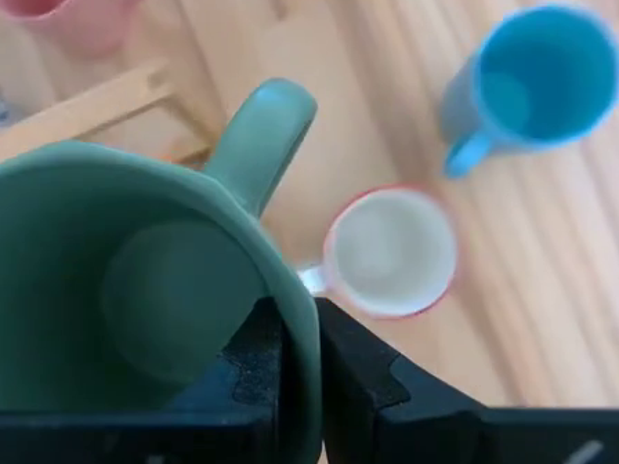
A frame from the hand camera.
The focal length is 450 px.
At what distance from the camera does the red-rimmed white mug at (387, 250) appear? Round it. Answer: 34cm
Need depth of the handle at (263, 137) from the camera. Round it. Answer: 10cm
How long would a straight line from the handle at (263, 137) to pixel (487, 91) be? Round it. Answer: 34cm
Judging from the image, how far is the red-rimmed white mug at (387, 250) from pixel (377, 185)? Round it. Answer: 7cm
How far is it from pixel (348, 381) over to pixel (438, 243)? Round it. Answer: 23cm
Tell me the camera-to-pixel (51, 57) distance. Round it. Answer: 39cm
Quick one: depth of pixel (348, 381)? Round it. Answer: 7cm
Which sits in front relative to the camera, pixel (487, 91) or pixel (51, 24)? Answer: Pixel (51, 24)
